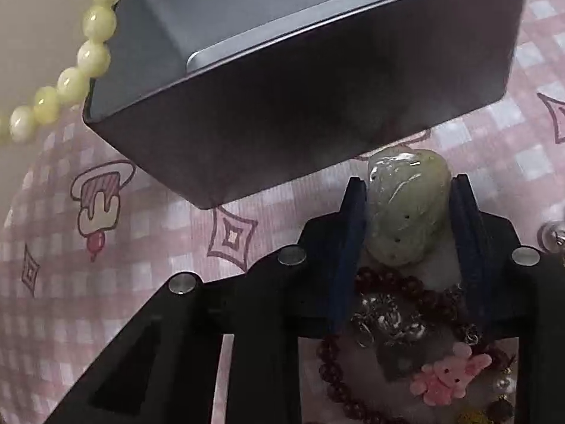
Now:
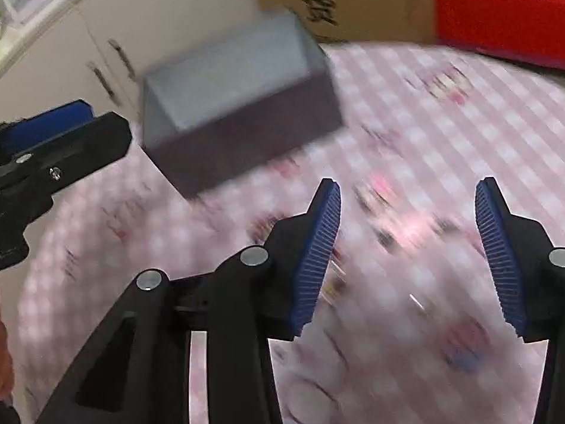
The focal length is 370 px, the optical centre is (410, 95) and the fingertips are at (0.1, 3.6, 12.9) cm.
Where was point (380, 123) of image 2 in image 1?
[563, 88]
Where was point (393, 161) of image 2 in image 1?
out of view
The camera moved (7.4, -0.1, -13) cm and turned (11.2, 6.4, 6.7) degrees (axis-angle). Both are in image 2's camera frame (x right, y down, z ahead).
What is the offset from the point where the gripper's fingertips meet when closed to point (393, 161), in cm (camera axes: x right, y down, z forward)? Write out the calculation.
Match in image 1: out of view, so can't triangulate
Depth by eye ~ 26.0 cm
Right of the camera = (x - centre x) * depth / focal length = (393 - 410) * 26.0 / 370 = -1.2 cm
Down from the camera = (y - centre y) * depth / focal length = (161 - 95) * 26.0 / 370 = 4.6 cm
From the fingertips = (right, down, depth) - fingertips = (-1.2, 4.6, 26.0) - (0.1, 3.6, 12.9) = (-1.3, 1.0, 13.1) cm
Between the fingers? no
